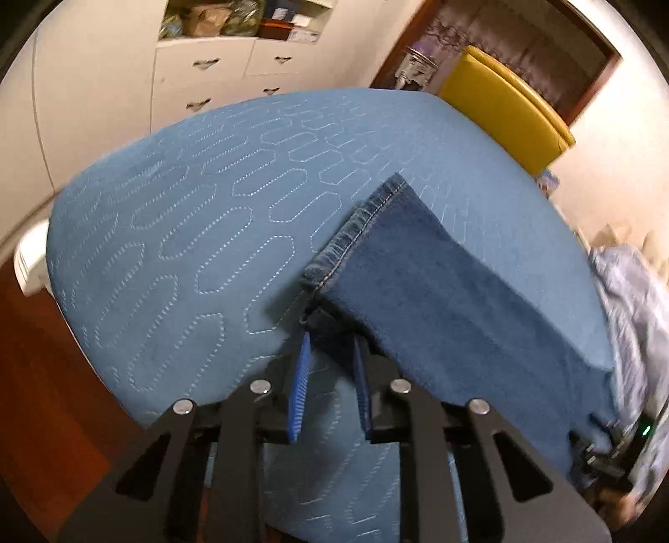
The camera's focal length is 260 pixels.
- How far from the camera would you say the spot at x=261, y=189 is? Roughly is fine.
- 17 cm
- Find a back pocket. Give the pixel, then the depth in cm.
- Not found
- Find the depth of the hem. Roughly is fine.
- 18 cm
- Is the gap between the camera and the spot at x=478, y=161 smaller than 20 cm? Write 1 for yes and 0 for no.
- 0
